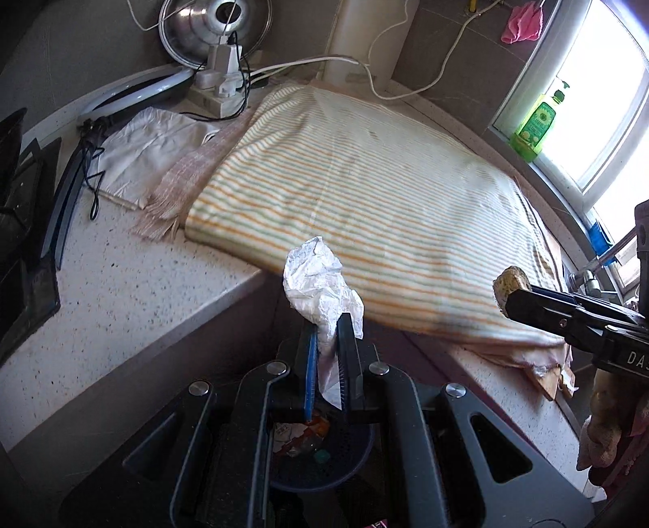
Operator: What's the camera's distance to the crumpled white plastic bag @ 320,280? I need it in millimetres. Answer in JSON.
Robot: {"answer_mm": 111}
Operator: Of point 448,67 and point 181,254, which one is farther from the camera? Answer in JSON.
Robot: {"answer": "point 448,67"}
Operator: What is the depth value of point 172,113? I need it in millimetres. Answer in JSON.
Robot: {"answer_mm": 293}
Operator: Tell me the distance from the viewpoint to point 456,230. I need it in millimetres. Answer in JSON.
Robot: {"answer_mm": 282}
Operator: In terms of depth, which comes first from the camera: point 203,72 or point 352,340? Answer in JSON.
Robot: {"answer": "point 352,340"}
Operator: What distance separates point 534,245 from the camera? I need it in millimetres. Answer in JSON.
Robot: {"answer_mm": 322}
